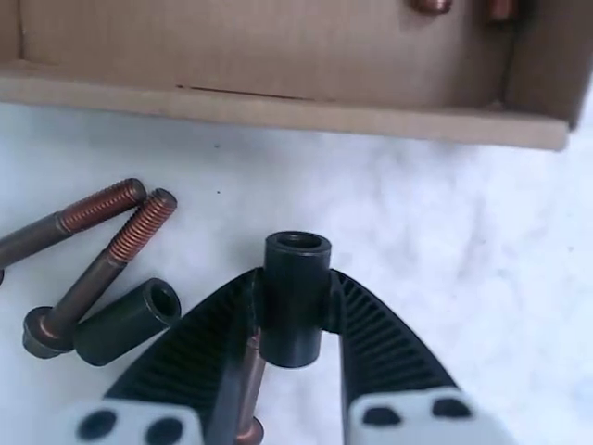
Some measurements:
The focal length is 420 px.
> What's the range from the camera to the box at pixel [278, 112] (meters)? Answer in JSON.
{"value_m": 0.090}
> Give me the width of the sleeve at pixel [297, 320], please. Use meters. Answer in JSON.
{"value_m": 0.019}
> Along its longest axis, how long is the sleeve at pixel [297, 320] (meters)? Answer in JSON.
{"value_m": 0.040}
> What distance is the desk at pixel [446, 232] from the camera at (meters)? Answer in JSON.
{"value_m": 0.137}
